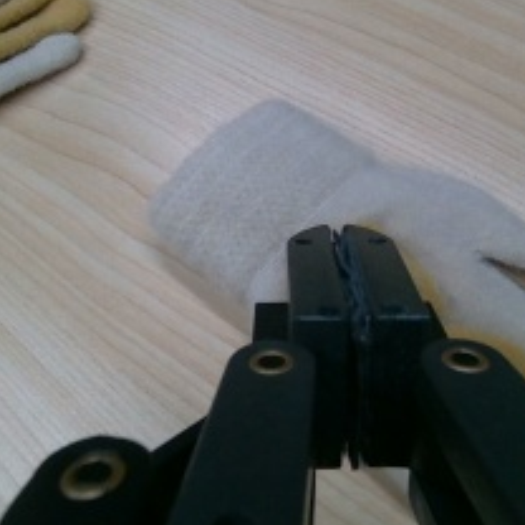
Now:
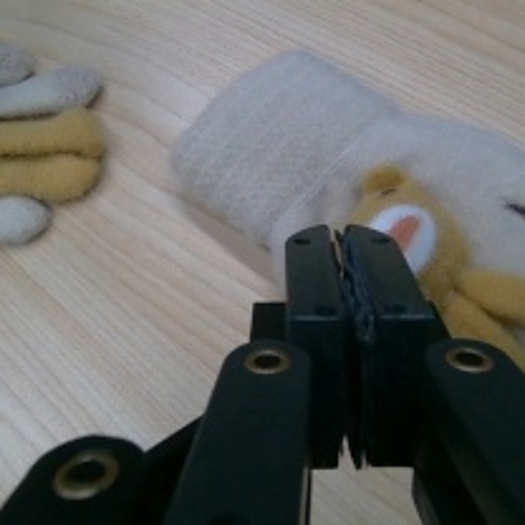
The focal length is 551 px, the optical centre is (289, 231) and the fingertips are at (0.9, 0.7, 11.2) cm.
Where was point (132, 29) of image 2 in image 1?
[114, 76]
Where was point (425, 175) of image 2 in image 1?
[400, 230]
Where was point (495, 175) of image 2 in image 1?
[472, 228]
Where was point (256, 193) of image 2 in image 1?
[232, 249]
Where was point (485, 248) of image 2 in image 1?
[461, 304]
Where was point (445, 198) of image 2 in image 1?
[421, 253]
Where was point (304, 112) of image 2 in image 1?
[280, 166]
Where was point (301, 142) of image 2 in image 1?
[278, 198]
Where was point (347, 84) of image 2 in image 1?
[325, 135]
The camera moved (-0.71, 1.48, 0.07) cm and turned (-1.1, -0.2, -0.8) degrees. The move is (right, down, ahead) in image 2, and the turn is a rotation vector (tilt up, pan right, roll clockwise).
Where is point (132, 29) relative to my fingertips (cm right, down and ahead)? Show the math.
Match in image 1: (114, 76)
Lens distortion: small
Without the rotation = (114, 76) rotated by (1.1, 0.2, 0.8) degrees = (117, 62)
Parallax in y = 62 − 29 = 33 px
Pixels from centre = 62 − 231 = -169 px
Depth = (focal length × move down − pixels from centre × move ahead) ÷ parallax = (551 × 1.48 − (-169) × 0.07) ÷ 33 = (815.48 − (-11.83)) ÷ 33 = 827.31 ÷ 33 = 25.1 cm
Right of the camera = (x − centre x) × depth ÷ focal length = (132 − 289) × 25.1 ÷ 551 = -7.2 cm
Down from the camera = (y − centre y) × depth ÷ focal length = (29 − 231) × 25.1 ÷ 551 = -9.2 cm
From the fingertips = (right, down, depth) − fingertips = (-7.2, -9.2, 25.1) − (0.9, 0.7, 11.2) = (-8.1, -9.9, 13.9) cm
Between the fingers? no
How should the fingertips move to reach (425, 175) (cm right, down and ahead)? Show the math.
Match in image 1: (400, 230)
Lens distortion: small
Without the rotation = (400, 230) rotated by (1.1, 0.2, 0.8) degrees = (402, 221)
Parallax in y = 221 − 175 = 46 px
Pixels from centre = 221 − 231 = -10 px
Depth = (focal length × move down − pixels from centre × move ahead) ÷ parallax = (551 × 1.48 − (-10) × 0.07) ÷ 46 = (815.48 − (-0.7)) ÷ 46 = 816.18 ÷ 46 = 17.7 cm
Right of the camera = (x − centre x) × depth ÷ focal length = (425 − 289) × 17.7 ÷ 551 = 4.4 cm
Down from the camera = (y − centre y) × depth ÷ focal length = (175 − 231) × 17.7 ÷ 551 = -1.8 cm
From the fingertips = (right, down, depth) − fingertips = (4.4, -1.8, 17.7) − (0.9, 0.7, 11.2) = (3.5, -2.5, 6.5) cm
Between the fingers? no
